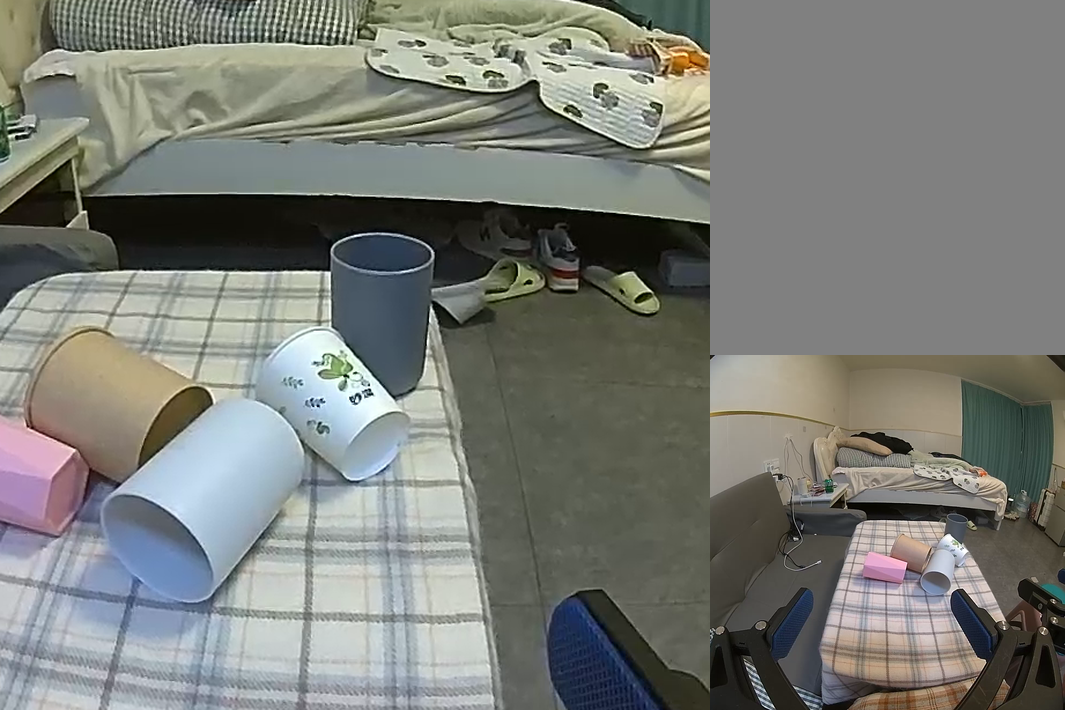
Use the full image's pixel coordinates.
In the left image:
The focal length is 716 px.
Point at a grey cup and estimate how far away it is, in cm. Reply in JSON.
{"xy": [380, 307], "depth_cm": 46.0}
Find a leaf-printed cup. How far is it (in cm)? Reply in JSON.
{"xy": [334, 402], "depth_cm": 41.7}
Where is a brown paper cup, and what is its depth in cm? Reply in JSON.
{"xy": [118, 413], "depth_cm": 39.5}
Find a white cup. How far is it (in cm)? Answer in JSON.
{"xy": [205, 515], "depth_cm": 33.2}
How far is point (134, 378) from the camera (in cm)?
40.7
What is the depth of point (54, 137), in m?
1.414
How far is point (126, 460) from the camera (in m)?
0.393
